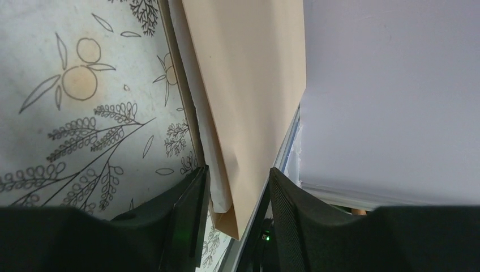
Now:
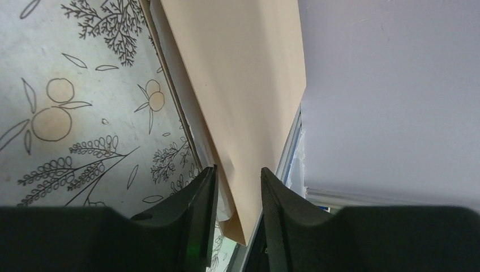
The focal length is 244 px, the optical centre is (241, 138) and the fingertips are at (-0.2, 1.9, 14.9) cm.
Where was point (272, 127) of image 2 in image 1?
[276, 118]
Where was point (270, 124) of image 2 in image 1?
[274, 112]
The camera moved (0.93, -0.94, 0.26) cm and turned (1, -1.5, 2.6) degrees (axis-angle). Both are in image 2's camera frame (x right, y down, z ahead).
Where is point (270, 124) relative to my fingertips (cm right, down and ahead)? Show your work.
Match in image 1: (274, 112)
Lens distortion: small
With the camera's turn undone = (274, 112) rotated by (-1, 1.5, -2.6) degrees = (279, 115)
Parallax in x = 279 − 270 = 9 px, too small to triangulate
Estimated depth ≈ 23.8 cm
Right of the camera = (x − centre x) × depth / focal length = (270 − 241) × 23.8 / 244 = 2.8 cm
Down from the camera = (y − centre y) × depth / focal length = (124 − 138) × 23.8 / 244 = -1.4 cm
Offset = (right, down, depth) − fingertips = (2.8, -1.4, 23.8) − (-0.2, 1.9, 14.9) = (3.0, -3.3, 8.9) cm
Between the fingers? no
